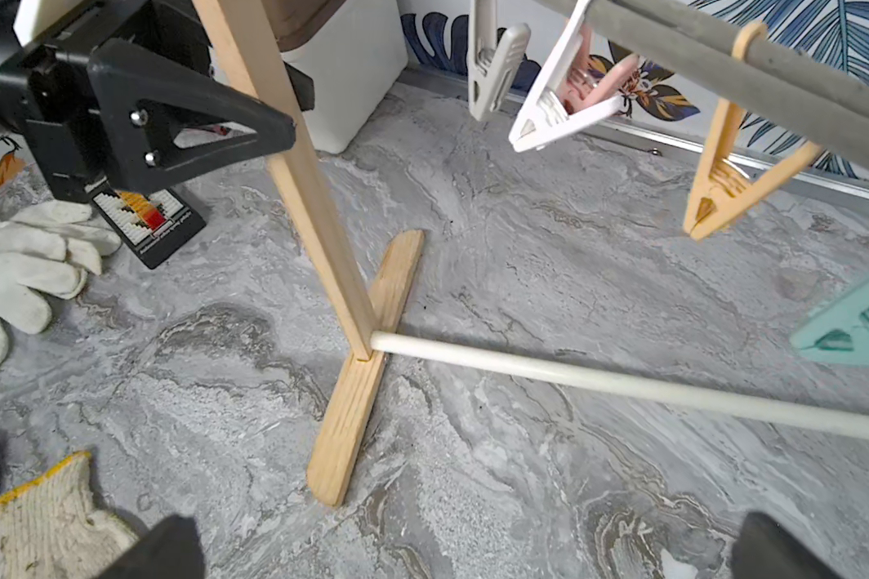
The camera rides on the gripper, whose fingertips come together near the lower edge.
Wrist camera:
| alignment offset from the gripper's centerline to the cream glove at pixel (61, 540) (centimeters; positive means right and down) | (-29, 27) |
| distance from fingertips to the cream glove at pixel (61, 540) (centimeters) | 44 |
